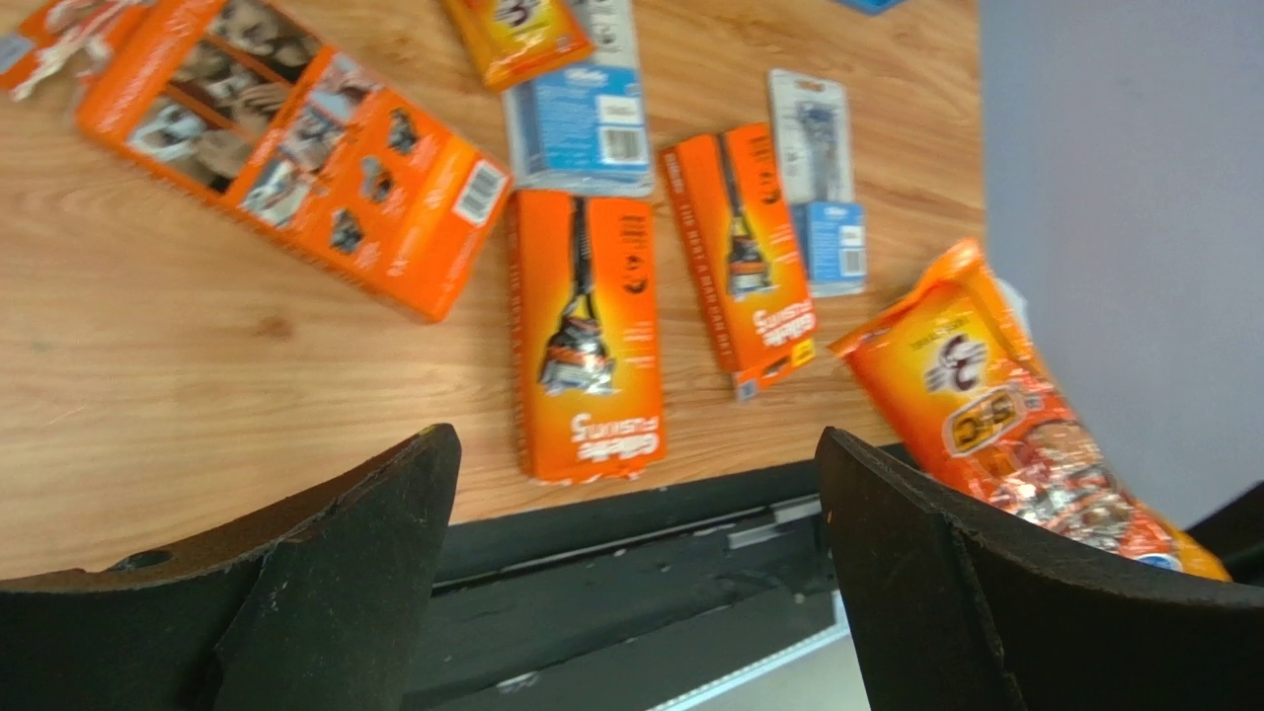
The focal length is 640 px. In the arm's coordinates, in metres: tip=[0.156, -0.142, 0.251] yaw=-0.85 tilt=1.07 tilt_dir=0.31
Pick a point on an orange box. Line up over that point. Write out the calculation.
Orange box: at (581, 238)
Where the gripper would land: (372, 413)
Error right in the picture ≈ 0.115 m
Error up in the picture ≈ 0.110 m
Picture right, in the arm's axes = (cos(yaw), sin(yaw)) = (cos(-0.85), sin(-0.85)) = (0.660, -0.751)
Picture up, in the arm's axes = (-sin(yaw), cos(yaw)) = (0.751, 0.660)
Move = error right * picture right + error up * picture up = 0.115 * (0.660, -0.751) + 0.110 * (0.751, 0.660) = (0.159, -0.014) m
Goal = tip + move = (0.156, -0.142) + (0.159, -0.014) = (0.315, -0.156) m
Length of the move = sqrt(0.159^2 + (-0.014)^2) = 0.160 m
Lined up before the move (within 0.02 m)? 0.160 >= 0.02, so no
